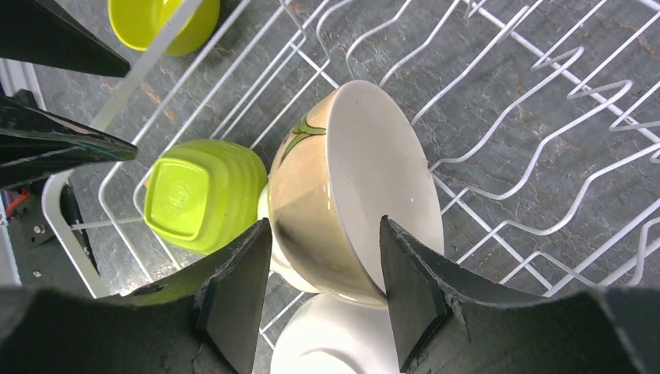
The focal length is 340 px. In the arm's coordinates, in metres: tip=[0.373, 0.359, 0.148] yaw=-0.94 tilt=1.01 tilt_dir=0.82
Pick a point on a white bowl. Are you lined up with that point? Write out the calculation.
White bowl: at (335, 340)
Going straight down, the gripper lands at: (324, 226)
Gap right in the picture ≈ -0.015 m (measured in the arm's xy plane; from this camera angle, the point appears right of the landing spot)
Gap up in the picture ≈ -0.075 m
Picture right, in the arm's axes = (cos(yaw), sin(yaw)) = (cos(-0.94), sin(-0.94)) = (0.590, -0.808)
Picture up, in the arm's axes = (-sin(yaw), cos(yaw)) = (0.808, 0.590)
Move = gap right · picture right + gap up · picture up = -0.015 · (0.590, -0.808) + (-0.075) · (0.808, 0.590) = (-0.069, -0.032) m
New position = tip + move = (0.373, 0.359) + (-0.069, -0.032) = (0.304, 0.327) m
Distance to move = √((-0.069)² + (-0.032)²) = 0.076 m
Lined up (within 0.02 m)? 0.076 ≥ 0.02, so no
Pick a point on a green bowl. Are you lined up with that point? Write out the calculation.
Green bowl: at (207, 182)
Going straight down, the gripper lands at: (324, 226)
Gap right in the picture ≈ -0.112 m
Gap up in the picture ≈ 0.030 m
Picture right, in the arm's axes = (cos(yaw), sin(yaw)) = (cos(-0.94), sin(-0.94)) = (0.590, -0.808)
Picture up, in the arm's axes = (-sin(yaw), cos(yaw)) = (0.808, 0.590)
Move = gap right · picture right + gap up · picture up = -0.112 · (0.590, -0.808) + 0.030 · (0.808, 0.590) = (-0.042, 0.108) m
New position = tip + move = (0.373, 0.359) + (-0.042, 0.108) = (0.331, 0.467) m
Distance to move = √((-0.042)² + 0.108²) = 0.116 m
Lined up (within 0.02 m)? 0.116 ≥ 0.02, so no
